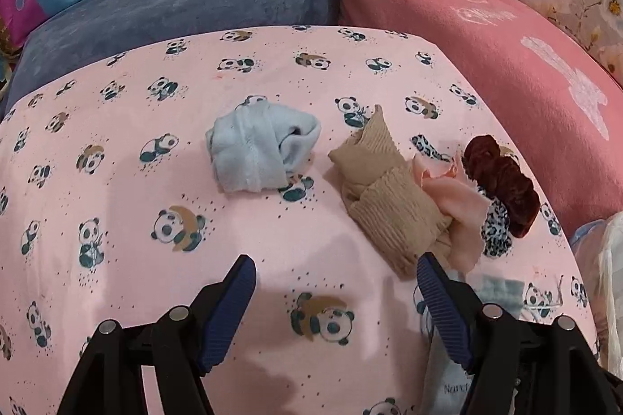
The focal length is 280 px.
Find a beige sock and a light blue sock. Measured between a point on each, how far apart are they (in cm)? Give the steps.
Beige sock: at (390, 197), depth ≈ 15.9 cm
Light blue sock: at (260, 151), depth ≈ 14.5 cm
Gap in the image plane ≈ 7.7 cm
Depth gap = 15.9 − 14.5 = 1.4 cm
Distance = √(gap in the image plane² + depth gap²) = √(7.7² + 1.4²) = 7.8 cm
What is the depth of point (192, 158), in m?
0.173
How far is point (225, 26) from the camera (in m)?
0.394
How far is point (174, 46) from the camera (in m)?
0.240
